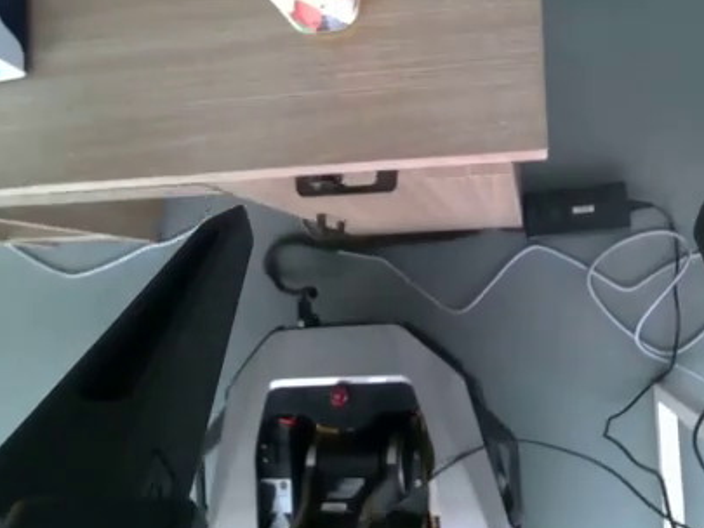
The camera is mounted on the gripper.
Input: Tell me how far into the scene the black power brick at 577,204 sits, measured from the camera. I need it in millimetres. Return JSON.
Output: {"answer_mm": 1095}
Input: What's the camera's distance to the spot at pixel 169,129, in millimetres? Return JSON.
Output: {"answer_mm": 533}
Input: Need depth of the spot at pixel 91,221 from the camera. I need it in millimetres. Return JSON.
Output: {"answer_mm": 1178}
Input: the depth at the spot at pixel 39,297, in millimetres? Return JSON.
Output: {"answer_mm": 1435}
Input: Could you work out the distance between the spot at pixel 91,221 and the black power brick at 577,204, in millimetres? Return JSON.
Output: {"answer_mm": 962}
